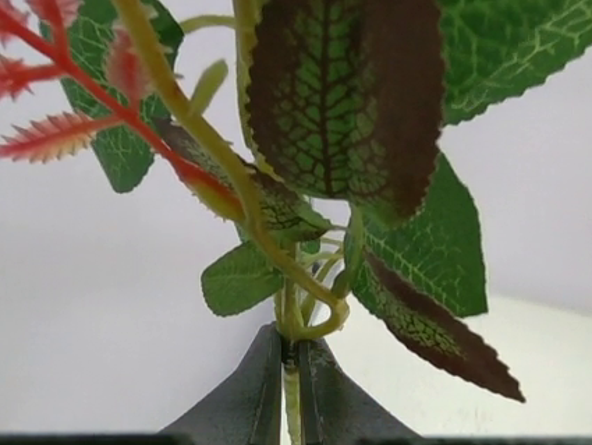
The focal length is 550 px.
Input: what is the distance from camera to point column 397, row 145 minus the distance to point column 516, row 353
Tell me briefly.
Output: Approximately -67.5 centimeters.
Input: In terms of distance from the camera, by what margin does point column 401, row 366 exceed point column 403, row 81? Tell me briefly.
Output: Approximately 68.6 centimeters.
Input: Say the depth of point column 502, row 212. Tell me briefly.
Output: Approximately 76.3 centimeters.
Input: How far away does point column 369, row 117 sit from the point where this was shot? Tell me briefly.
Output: I'd estimate 9.0 centimeters.
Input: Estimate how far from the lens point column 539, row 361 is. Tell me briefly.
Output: That's 75.2 centimeters.
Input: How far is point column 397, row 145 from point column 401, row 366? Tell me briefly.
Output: It comes to 72.7 centimeters.
